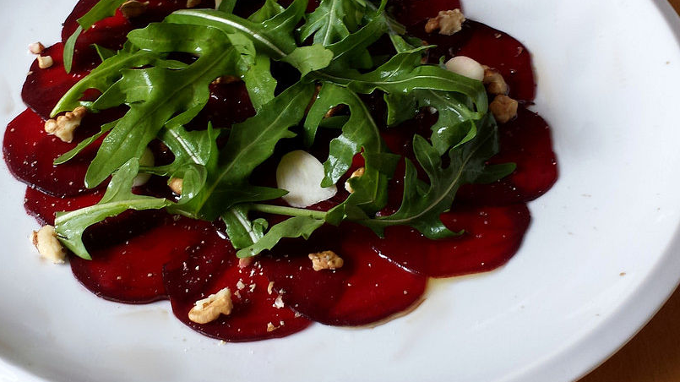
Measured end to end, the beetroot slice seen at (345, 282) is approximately 2.1 in.
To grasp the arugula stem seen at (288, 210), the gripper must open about 0.1 in.
